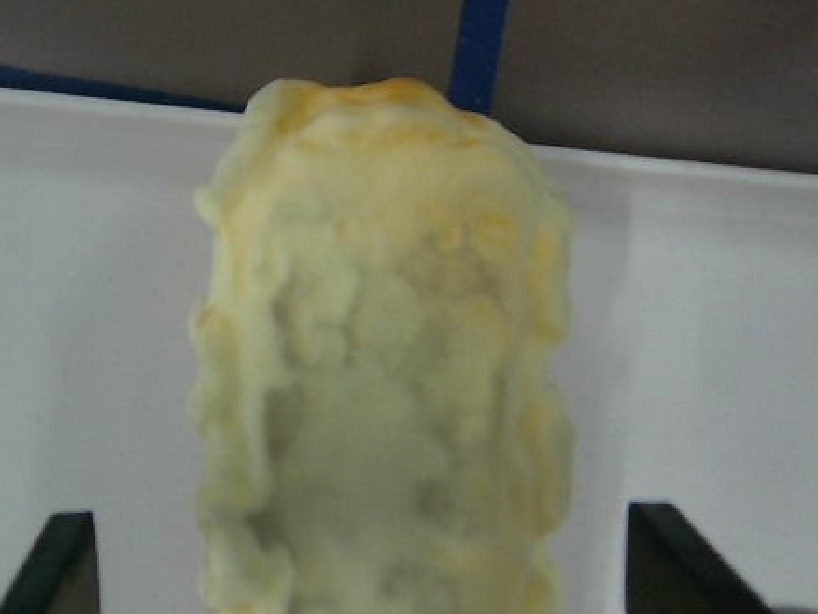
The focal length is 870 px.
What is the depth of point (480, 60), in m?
0.192
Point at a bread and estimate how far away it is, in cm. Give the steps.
Pixel: (374, 381)
Edges: (198, 369), (551, 369)
Span in the image = 551 − 198 = 353 px
Real span ≈ 6.2 cm
Depth = focal length × real span ÷ span in the image = 870 × 6.2 ÷ 353 = 15.3 cm
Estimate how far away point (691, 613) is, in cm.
12.1
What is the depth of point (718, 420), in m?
0.195
